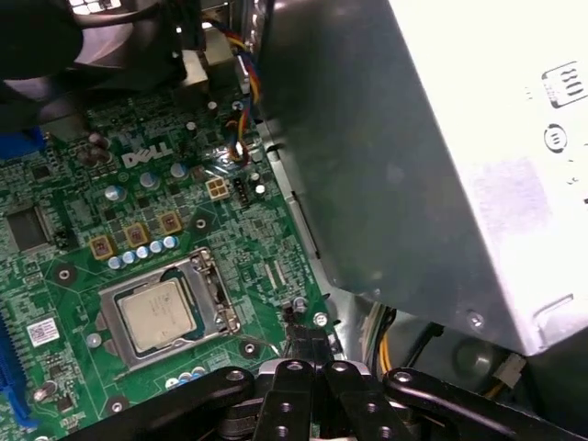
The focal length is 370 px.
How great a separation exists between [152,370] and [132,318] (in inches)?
1.24

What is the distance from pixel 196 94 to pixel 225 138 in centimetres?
2.9

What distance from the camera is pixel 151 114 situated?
0.20 meters

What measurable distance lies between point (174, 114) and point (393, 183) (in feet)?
0.49

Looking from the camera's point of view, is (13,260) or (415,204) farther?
(13,260)

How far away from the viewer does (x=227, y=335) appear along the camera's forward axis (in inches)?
8.04

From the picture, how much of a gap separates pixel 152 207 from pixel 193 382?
0.12m

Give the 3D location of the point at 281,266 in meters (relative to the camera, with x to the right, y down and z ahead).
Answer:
(-0.006, 0.023, 0.212)

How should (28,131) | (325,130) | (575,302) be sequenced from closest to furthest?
(575,302) → (325,130) → (28,131)

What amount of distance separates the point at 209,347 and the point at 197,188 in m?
0.09

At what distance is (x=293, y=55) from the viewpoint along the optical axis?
0.461 ft

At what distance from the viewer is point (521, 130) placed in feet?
0.26

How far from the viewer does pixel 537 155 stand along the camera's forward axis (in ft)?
0.26

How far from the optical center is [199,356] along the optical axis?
0.20 m

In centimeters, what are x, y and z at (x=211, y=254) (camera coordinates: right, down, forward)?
(-4.4, 1.5, 20.2)

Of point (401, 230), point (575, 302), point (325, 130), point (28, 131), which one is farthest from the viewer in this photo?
point (28, 131)

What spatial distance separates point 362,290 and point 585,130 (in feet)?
0.35

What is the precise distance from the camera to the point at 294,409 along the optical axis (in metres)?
0.09

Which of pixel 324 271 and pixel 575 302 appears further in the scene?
pixel 324 271

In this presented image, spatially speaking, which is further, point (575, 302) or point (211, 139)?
point (211, 139)

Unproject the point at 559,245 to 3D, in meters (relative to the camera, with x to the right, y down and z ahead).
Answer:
(0.059, 0.004, 0.079)

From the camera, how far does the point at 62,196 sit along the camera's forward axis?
193mm

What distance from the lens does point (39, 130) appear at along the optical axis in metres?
0.19
